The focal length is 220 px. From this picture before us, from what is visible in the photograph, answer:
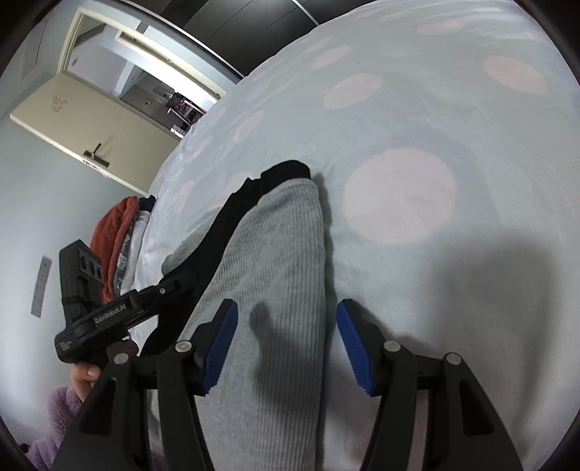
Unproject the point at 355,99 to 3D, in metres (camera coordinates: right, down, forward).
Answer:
(0.059, -0.130, 0.163)

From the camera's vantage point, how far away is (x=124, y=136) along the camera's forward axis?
1215mm

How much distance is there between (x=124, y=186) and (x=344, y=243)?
1.778 meters

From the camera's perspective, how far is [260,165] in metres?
0.218

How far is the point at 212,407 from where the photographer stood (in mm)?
120

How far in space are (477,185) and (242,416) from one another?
180mm

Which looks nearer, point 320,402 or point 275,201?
point 320,402

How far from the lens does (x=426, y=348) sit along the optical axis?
0.074 m

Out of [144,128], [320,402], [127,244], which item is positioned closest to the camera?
[320,402]

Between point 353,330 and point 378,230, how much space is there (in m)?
0.053

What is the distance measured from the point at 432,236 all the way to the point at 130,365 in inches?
5.38

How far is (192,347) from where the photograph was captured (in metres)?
0.072

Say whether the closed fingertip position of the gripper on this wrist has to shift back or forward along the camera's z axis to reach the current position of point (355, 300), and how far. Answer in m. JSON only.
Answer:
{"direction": "back", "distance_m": 0.025}

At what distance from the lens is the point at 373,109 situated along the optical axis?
14.4 centimetres

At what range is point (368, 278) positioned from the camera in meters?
0.104

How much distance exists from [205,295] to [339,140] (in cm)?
15.8

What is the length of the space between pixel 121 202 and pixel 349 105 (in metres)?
0.618

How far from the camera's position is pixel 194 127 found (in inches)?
27.56

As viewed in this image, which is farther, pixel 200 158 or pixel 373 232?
pixel 200 158

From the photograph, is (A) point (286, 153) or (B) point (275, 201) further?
(A) point (286, 153)

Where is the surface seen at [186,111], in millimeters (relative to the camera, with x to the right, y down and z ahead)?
(-1586, -2070, 2745)

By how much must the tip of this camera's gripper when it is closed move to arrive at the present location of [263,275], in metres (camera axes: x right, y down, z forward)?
(-0.017, -0.018, 0.007)

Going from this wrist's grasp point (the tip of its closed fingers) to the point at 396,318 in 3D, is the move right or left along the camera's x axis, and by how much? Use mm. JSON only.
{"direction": "right", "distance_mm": 46}

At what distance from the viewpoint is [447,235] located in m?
0.084

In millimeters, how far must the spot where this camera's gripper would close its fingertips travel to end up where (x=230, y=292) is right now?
49

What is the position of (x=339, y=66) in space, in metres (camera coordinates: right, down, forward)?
(0.063, -0.223, 0.209)

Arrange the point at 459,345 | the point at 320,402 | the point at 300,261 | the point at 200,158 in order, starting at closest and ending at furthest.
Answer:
the point at 459,345, the point at 320,402, the point at 300,261, the point at 200,158
